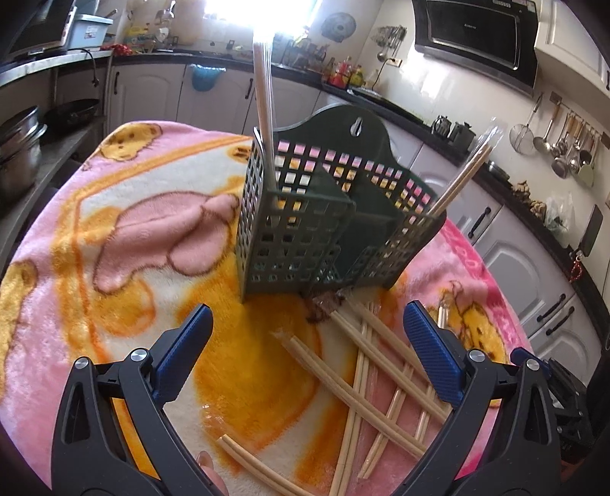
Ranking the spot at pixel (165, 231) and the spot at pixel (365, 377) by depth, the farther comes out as the spot at pixel (165, 231).
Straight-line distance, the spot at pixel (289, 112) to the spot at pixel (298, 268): 138.3 centimetres.
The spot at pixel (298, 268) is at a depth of 18.9 centimetres.
